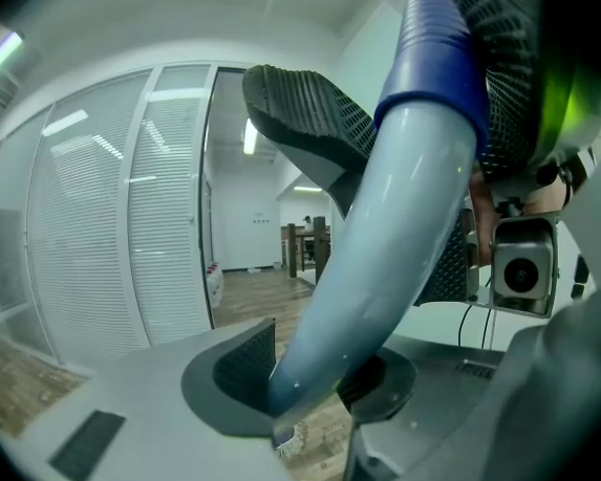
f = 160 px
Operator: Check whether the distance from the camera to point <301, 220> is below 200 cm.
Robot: no
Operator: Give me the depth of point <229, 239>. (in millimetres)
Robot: I'd say 4338 mm.
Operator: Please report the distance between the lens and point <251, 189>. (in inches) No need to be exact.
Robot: 180 in, roughly.
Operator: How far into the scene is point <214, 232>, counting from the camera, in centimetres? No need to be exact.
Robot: Depth: 417 cm.
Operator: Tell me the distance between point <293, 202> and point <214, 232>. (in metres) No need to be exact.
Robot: Looks like 2.55 m.
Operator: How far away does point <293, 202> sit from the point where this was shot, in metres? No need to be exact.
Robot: It's roughly 4.94 m from the lens.
